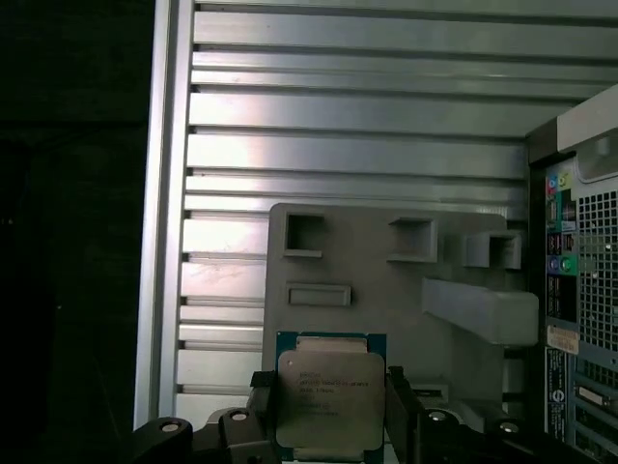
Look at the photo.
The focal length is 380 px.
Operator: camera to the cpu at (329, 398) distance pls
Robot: 15.0 centimeters
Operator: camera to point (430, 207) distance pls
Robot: 35.9 centimeters
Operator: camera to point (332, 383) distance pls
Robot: 15.1 centimeters
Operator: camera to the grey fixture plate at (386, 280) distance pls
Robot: 34.7 centimeters
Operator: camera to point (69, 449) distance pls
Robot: 116.7 centimeters
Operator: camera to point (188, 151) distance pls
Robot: 35.9 centimeters
